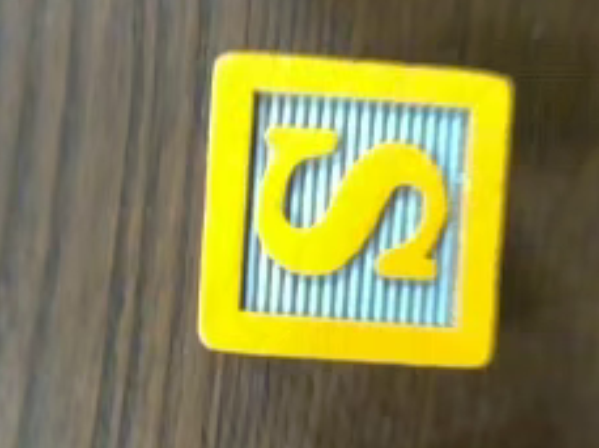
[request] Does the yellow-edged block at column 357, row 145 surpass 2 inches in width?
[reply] no
